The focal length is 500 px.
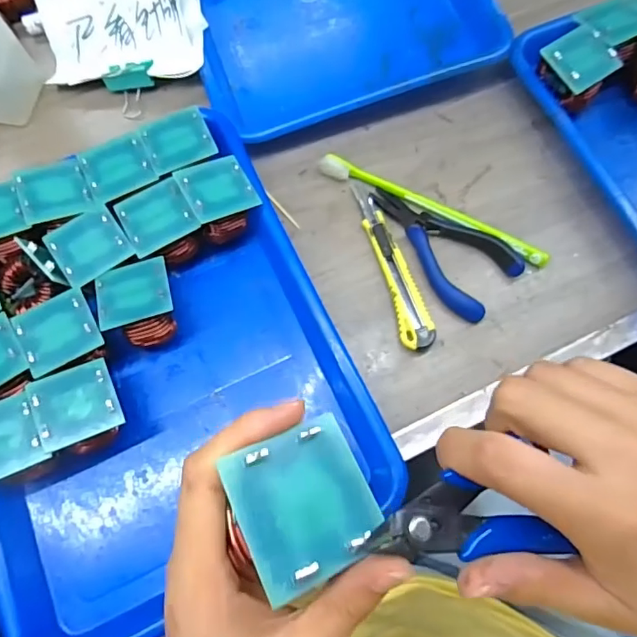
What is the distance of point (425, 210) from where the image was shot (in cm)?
39.2

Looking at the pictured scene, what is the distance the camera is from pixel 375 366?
359mm

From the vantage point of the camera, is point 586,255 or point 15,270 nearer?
point 15,270

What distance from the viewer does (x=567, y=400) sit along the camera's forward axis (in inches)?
6.85

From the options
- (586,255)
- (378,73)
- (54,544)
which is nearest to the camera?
(54,544)

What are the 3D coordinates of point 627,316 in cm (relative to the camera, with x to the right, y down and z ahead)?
(22.7, -0.1, 37.0)

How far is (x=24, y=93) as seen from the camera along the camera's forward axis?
42.1 cm

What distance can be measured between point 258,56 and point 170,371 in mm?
291

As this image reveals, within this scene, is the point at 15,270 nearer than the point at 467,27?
Yes

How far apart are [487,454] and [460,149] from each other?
329 mm

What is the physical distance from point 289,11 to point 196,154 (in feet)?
0.684

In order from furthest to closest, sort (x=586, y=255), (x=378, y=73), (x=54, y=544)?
(x=378, y=73), (x=586, y=255), (x=54, y=544)

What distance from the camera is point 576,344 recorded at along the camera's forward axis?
1.202ft

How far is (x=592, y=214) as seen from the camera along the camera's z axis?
399mm

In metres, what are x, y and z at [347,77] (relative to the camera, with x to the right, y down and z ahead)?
(0.025, -0.208, 0.435)

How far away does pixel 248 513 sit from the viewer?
0.514 ft

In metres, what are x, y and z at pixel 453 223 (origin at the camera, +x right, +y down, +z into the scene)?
(0.103, -0.073, 0.387)

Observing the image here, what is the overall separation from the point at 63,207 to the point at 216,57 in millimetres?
202

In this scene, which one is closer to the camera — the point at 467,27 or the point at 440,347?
the point at 440,347

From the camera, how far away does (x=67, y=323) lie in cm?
32.9

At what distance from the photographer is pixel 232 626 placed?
6.30 inches

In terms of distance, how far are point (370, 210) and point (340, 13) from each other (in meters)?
0.211

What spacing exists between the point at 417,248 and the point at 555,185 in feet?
0.440
